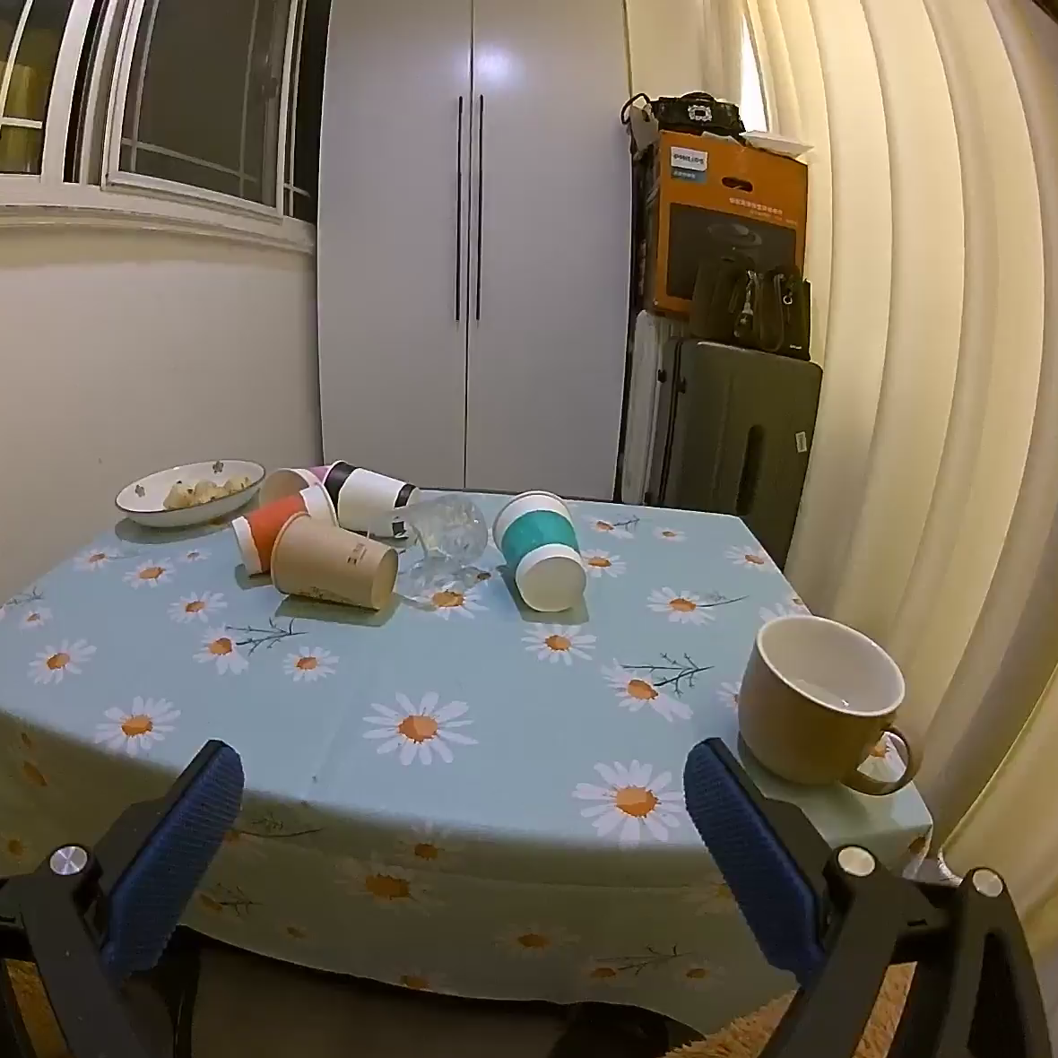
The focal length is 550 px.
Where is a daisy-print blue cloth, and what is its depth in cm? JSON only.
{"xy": [463, 811], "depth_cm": 26.9}
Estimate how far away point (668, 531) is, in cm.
60.5
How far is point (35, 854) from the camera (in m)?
0.37
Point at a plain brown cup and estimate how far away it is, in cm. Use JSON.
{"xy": [827, 678], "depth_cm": 30.6}
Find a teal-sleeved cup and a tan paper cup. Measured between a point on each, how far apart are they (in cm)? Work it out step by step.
Teal-sleeved cup: pixel (533, 532), depth ≈ 44.4 cm
Tan paper cup: pixel (319, 560), depth ≈ 42.3 cm
Offset in the image plane ≈ 17.2 cm
Depth offset = 44.4 − 42.3 = 2.1 cm
Distance = √(offset in the image plane² + depth offset²) = √(17.2² + 2.1²) = 17.3 cm
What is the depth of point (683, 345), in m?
1.16
